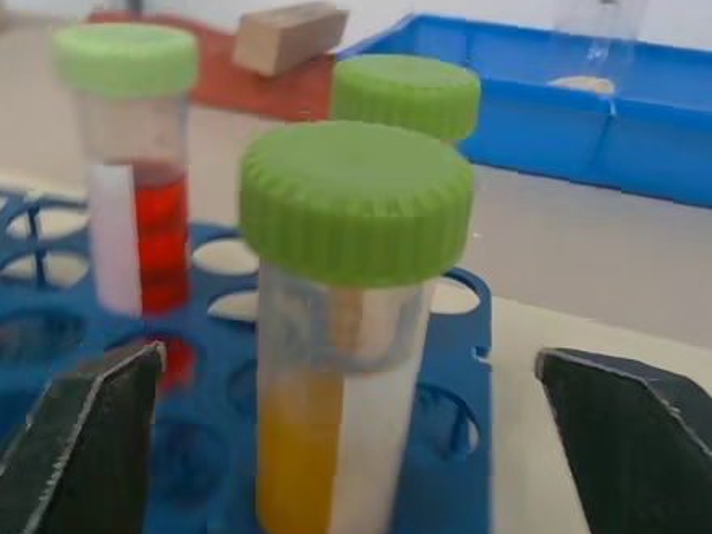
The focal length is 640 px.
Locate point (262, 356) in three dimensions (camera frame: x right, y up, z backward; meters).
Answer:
(-0.015, -0.014, -0.100)

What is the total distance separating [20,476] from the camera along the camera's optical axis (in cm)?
5.9

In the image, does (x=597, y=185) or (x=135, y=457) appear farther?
(x=597, y=185)

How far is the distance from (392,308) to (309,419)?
0.023m

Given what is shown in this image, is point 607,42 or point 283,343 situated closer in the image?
point 283,343

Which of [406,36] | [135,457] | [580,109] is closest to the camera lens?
[135,457]

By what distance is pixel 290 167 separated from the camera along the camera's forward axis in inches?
3.35

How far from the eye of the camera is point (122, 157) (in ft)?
0.499

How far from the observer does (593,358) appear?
0.305 ft

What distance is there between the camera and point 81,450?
0.064m

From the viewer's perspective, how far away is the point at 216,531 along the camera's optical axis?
0.358 feet

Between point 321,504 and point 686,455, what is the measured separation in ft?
0.188

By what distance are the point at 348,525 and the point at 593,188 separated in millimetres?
349

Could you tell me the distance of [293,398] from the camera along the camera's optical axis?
0.320 feet

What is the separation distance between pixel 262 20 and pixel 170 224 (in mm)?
310

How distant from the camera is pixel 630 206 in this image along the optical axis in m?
0.395

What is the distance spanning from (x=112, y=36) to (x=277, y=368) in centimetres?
9.7

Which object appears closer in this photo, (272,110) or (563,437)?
(563,437)

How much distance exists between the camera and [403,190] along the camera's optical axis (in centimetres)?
8.3

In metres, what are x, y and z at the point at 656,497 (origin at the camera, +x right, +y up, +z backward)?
(0.034, -0.026, -0.074)

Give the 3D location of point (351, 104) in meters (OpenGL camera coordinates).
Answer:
(-0.001, 0.035, -0.139)

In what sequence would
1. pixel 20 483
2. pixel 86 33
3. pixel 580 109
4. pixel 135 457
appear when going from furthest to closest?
pixel 580 109 → pixel 86 33 → pixel 135 457 → pixel 20 483
